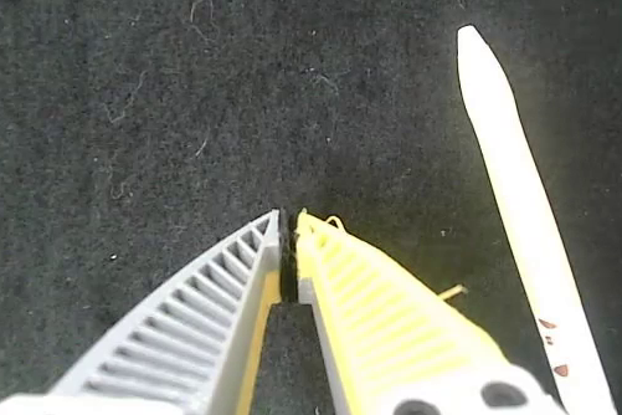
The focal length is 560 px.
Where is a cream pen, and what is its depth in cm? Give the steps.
Location: (523, 214)
Edges: (510, 242), (557, 226)
Size in the image = √((557 − 510)² + (242 − 226)²) = 50 px
Real size ≈ 1.3 cm
Depth = focal length × real size / size in the image = 560 × 1.3 / 50 = 14.6 cm
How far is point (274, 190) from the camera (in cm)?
17.3
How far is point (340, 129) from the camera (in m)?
0.174
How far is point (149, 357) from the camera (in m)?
0.084
